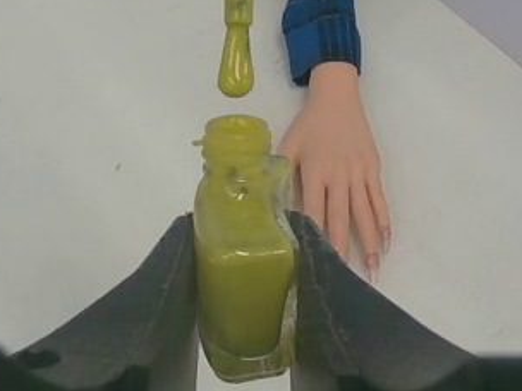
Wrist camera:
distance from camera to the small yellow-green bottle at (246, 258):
112 mm
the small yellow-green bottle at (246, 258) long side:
47 mm
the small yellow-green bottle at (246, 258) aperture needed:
17 mm
